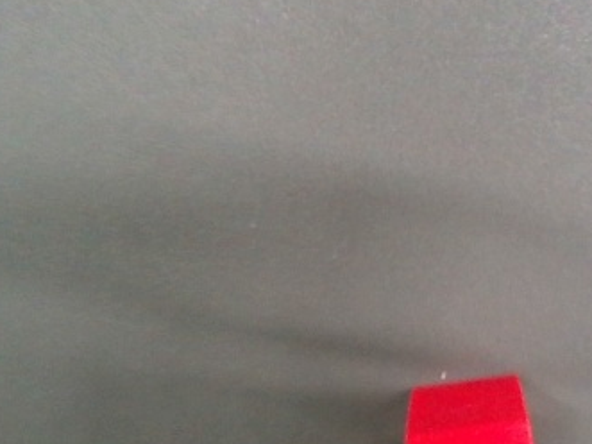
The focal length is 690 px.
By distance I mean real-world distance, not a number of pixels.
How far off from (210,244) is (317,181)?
4.0 cm

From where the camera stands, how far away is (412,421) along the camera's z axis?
19.5cm

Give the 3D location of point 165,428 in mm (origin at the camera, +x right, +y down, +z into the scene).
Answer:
(-44, 71, 242)

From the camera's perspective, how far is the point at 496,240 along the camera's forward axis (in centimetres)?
21.2

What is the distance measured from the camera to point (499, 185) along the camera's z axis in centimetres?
20.9

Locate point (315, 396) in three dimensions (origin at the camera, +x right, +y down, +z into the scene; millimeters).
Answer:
(7, 58, 230)

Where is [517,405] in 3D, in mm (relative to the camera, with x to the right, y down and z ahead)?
(63, 52, 188)

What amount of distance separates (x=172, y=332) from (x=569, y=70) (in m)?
0.15

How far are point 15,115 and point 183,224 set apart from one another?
6.2 centimetres

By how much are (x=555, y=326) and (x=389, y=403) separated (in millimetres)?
60

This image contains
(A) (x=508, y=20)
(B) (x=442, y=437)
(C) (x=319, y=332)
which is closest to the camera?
(B) (x=442, y=437)

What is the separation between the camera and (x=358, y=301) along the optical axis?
223mm

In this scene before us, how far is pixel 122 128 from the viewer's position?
0.23m

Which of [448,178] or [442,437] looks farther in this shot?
[448,178]

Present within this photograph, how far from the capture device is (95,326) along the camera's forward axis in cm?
24.1

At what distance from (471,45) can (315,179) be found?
62 mm

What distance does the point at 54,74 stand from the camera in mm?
230

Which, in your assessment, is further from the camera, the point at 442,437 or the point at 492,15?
the point at 492,15

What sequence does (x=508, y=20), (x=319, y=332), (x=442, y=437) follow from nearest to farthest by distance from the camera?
(x=442, y=437), (x=508, y=20), (x=319, y=332)

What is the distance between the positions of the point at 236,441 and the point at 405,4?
152mm

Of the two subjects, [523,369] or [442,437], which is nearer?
[442,437]

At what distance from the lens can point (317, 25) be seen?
0.21 meters

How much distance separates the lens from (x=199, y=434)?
0.24 metres
